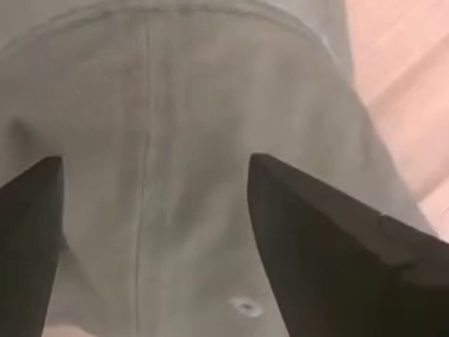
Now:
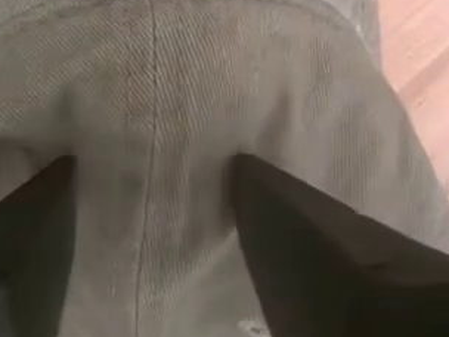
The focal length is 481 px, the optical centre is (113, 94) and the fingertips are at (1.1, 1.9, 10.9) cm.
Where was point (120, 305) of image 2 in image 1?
[120, 275]
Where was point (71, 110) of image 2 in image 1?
[81, 106]
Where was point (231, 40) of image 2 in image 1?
[212, 47]
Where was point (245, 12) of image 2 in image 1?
[224, 23]
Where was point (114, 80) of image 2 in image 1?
[116, 80]
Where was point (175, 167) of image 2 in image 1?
[165, 154]
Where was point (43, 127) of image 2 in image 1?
[56, 120]
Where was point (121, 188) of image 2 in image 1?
[120, 171]
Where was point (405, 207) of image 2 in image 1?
[371, 196]
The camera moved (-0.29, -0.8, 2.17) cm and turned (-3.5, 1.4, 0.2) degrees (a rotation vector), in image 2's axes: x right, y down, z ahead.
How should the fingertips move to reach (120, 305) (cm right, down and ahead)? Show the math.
Match in image 1: (120, 275)
Lens distortion: small
Without the rotation = (120, 275) rotated by (3.5, -1.4, -0.2) degrees = (109, 242)
Disparity in y = 242 - 305 = -63 px
Pixels from centre = 242 - 94 = 148 px
Depth = (focal length * move down - pixels from centre * move ahead) / disparity = (481 * (-0.8) - 148 * 2.17) / (-63) = (-384.8 - 321.16) / (-63) = -705.96 / (-63) = 11.2 cm
Right of the camera = (x - centre x) * depth / focal length = (120 - 113) * 11.2 / 481 = 0.2 cm
Down from the camera = (y - centre y) * depth / focal length = (305 - 94) * 11.2 / 481 = 4.9 cm
From the fingertips = (right, down, depth) - fingertips = (0.2, 4.9, 11.2) - (1.1, 1.9, 10.9) = (-0.9, 3.0, 0.3) cm
Between the fingers? no
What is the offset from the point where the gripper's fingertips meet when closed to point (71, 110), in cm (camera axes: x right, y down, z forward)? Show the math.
Match in image 1: (81, 106)
Lens distortion: small
Without the rotation = (81, 106) rotated by (3.5, -1.4, -0.2) degrees = (69, 77)
Disparity in y = 77 - 110 = -33 px
Pixels from centre = 77 - 94 = -17 px
Depth = (focal length * move down - pixels from centre * move ahead) / disparity = (481 * (-0.8) - (-17) * 2.17) / (-33) = (-384.8 - (-36.89)) / (-33) = -347.91 / (-33) = 10.5 cm
Right of the camera = (x - centre x) * depth / focal length = (71 - 113) * 10.5 / 481 = -0.9 cm
Down from the camera = (y - centre y) * depth / focal length = (110 - 94) * 10.5 / 481 = 0.3 cm
From the fingertips = (right, down, depth) - fingertips = (-0.9, 0.3, 10.5) - (1.1, 1.9, 10.9) = (-2.0, -1.6, -0.4) cm
Between the fingers? maybe
